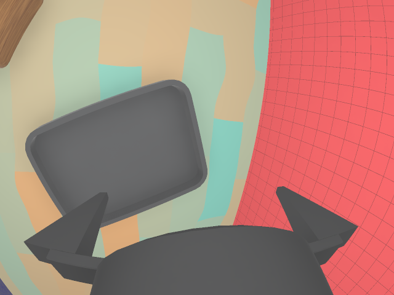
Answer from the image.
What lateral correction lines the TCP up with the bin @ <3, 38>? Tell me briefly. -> I'd say 18.5 cm left.
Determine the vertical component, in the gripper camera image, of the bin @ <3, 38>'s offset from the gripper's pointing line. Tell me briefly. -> Just 12.1 cm up.
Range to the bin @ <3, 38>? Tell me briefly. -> About 11.9 cm from the camera.
